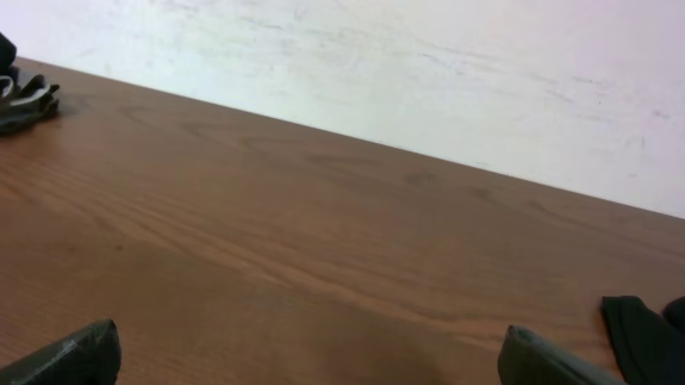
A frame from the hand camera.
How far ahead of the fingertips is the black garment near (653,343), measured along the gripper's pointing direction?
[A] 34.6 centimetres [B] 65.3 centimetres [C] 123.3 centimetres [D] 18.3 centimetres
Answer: D
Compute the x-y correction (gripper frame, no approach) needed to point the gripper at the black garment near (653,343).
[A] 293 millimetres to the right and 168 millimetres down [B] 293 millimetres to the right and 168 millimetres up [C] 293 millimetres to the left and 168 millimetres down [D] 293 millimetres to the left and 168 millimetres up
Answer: A
